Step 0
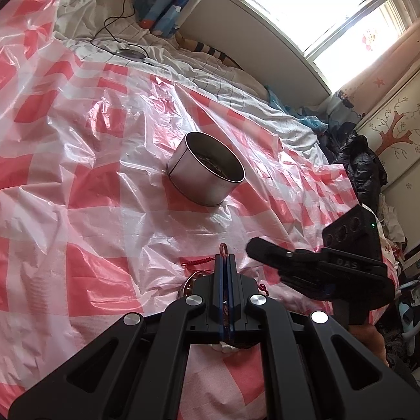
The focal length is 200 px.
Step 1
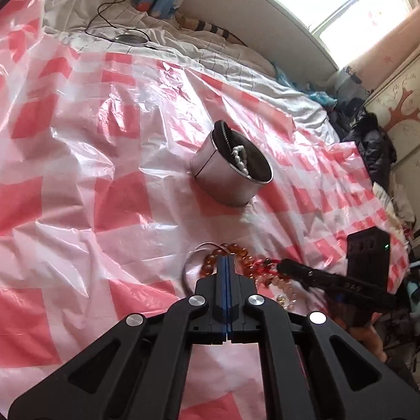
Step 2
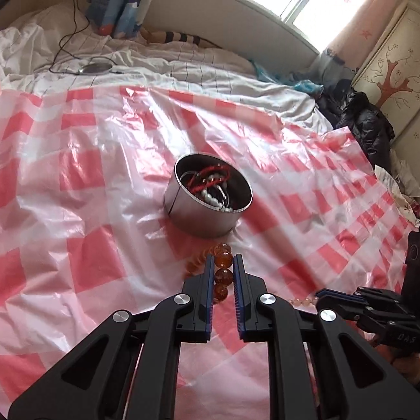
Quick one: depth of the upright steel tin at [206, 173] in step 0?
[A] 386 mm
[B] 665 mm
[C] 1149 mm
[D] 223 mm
D
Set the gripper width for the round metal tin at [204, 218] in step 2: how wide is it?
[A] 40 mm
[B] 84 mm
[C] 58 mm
B
